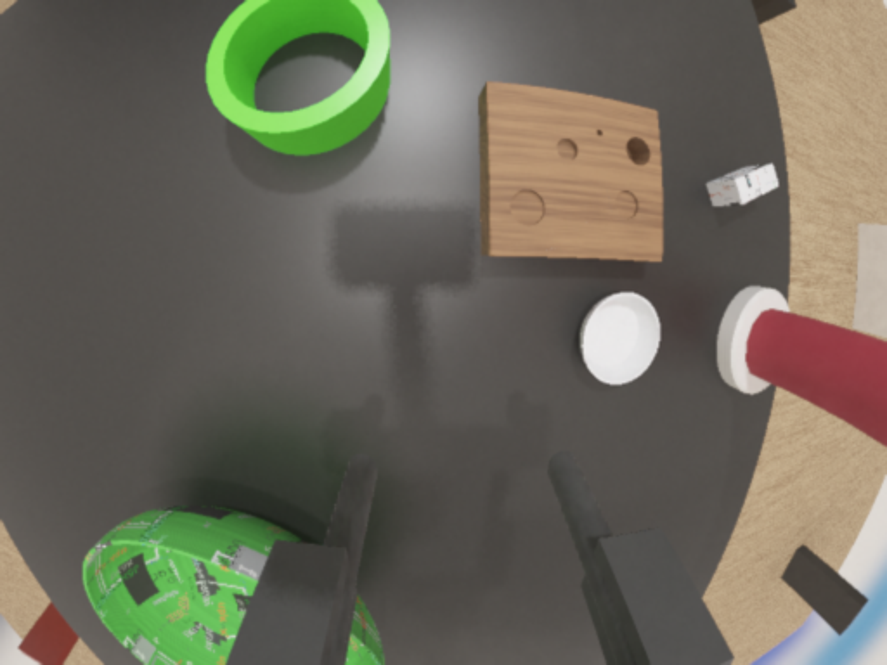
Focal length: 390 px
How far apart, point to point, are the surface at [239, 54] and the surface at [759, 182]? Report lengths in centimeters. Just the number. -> 35
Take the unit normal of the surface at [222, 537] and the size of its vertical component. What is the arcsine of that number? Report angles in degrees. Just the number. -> 9
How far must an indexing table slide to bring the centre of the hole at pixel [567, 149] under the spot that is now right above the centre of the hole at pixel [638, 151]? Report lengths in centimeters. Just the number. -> 5
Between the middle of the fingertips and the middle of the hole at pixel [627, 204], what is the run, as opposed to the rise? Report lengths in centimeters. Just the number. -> 16
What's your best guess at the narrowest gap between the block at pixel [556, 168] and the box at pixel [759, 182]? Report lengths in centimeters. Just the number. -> 6
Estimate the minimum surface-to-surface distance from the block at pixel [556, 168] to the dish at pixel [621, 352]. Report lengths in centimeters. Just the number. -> 2
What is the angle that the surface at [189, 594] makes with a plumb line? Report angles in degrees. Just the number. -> 45
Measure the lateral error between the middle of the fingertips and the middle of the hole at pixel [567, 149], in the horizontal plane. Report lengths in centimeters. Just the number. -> 16
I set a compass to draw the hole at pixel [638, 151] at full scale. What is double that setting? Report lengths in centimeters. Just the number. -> 2
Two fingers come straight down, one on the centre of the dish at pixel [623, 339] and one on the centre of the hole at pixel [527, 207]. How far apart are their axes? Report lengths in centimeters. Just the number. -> 10
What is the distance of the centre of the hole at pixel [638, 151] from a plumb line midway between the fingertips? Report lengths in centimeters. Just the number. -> 19
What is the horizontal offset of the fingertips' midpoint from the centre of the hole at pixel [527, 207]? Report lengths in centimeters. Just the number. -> 11
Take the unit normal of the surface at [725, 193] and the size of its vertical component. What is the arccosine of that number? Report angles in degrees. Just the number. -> 90
